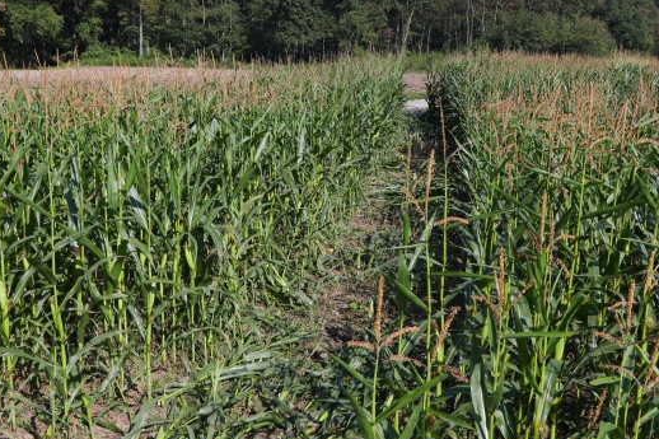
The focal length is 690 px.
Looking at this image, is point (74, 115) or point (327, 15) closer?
point (74, 115)

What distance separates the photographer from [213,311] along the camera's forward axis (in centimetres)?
400

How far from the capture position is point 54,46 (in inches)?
1622

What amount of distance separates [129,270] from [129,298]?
583 mm

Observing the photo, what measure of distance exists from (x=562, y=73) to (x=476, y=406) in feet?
45.1

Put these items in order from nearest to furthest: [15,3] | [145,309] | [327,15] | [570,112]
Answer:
[145,309], [570,112], [15,3], [327,15]

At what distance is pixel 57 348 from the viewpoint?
3.63 metres

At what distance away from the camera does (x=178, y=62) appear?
10284mm

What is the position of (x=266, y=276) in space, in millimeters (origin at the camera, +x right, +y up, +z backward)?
(-475, -433, -5218)

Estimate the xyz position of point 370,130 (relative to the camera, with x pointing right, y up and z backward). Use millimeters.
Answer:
(575, 1236, -9531)

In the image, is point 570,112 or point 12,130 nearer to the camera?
point 12,130

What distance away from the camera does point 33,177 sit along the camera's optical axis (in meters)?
3.89

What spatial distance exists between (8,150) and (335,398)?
2.67m

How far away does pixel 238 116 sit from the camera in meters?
5.81

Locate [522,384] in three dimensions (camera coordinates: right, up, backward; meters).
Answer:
(0.73, -0.63, -2.57)

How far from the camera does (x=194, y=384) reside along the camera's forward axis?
353 cm

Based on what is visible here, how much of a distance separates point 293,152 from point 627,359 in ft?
13.2

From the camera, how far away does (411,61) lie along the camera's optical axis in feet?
119

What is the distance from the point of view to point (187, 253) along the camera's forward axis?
3.79 meters

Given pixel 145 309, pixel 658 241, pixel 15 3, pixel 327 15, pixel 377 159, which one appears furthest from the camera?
pixel 327 15

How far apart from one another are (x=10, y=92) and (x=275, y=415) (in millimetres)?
3622

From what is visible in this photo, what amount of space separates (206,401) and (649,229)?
240 cm

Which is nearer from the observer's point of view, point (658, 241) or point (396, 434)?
point (396, 434)
